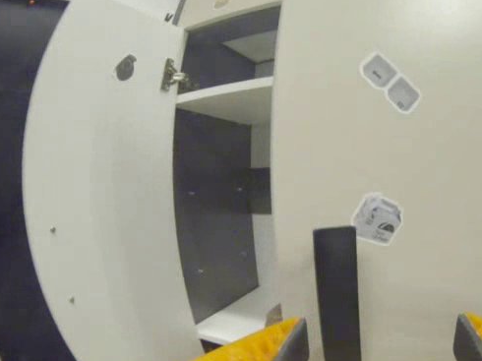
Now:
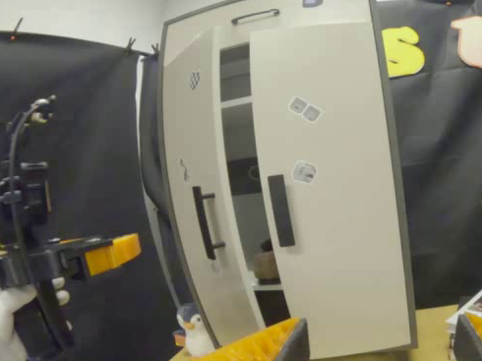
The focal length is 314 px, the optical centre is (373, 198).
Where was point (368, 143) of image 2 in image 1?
[476, 169]
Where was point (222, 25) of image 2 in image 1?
out of view
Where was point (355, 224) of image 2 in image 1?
[433, 303]
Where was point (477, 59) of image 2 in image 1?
out of view
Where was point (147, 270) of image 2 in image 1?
hidden
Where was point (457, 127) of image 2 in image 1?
out of view
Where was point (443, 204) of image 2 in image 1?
out of view
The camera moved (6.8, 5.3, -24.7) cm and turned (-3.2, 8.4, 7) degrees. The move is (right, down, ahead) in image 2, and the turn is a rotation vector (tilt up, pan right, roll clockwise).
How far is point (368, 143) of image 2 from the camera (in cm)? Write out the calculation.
In image 1: (476, 169)
Lens distortion: too large to triangulate
Estimated depth ~ 58.9 cm
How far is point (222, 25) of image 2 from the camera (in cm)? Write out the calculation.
In image 1: out of view, so can't triangulate
Estimated depth ~ 55.3 cm
